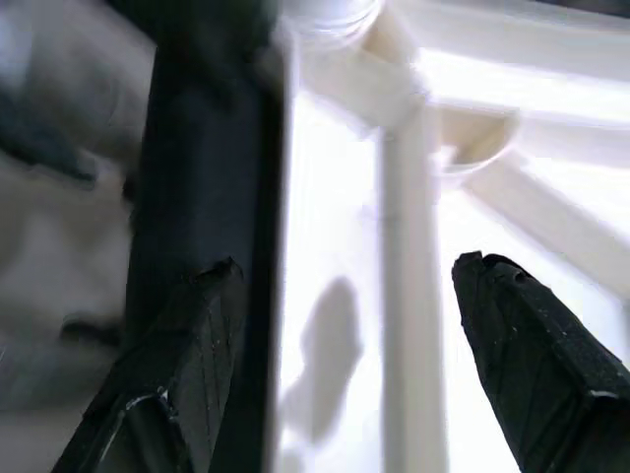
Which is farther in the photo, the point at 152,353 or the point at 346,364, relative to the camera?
the point at 346,364

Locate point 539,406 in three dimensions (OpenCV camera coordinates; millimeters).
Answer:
(38, 30, 67)

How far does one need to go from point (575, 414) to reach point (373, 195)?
0.410 feet

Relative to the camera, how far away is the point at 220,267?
99 millimetres

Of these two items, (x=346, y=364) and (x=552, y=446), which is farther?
(x=346, y=364)

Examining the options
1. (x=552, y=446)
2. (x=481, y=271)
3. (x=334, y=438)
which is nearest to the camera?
(x=552, y=446)

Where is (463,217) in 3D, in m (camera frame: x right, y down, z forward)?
(0.071, -0.006, 0.192)

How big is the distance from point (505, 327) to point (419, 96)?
0.12m

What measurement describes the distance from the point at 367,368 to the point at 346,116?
4.26 inches

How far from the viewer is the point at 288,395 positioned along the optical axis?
0.453ft

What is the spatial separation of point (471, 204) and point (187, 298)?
0.15 meters

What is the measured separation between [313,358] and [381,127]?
10.6 cm

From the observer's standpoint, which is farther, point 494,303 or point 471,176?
point 471,176

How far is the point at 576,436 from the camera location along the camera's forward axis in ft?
0.20

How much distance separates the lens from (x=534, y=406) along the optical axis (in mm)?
69

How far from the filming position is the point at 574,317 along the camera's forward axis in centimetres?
7.1

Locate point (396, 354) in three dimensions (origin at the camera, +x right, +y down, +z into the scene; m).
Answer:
(0.031, 0.047, 0.153)

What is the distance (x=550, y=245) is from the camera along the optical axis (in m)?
0.19

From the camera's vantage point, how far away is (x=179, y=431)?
6.2cm

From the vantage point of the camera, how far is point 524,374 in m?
0.07

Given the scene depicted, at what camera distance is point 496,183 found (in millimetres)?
191

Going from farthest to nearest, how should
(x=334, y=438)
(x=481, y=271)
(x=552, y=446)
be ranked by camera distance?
(x=334, y=438), (x=481, y=271), (x=552, y=446)

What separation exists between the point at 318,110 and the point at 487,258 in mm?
110
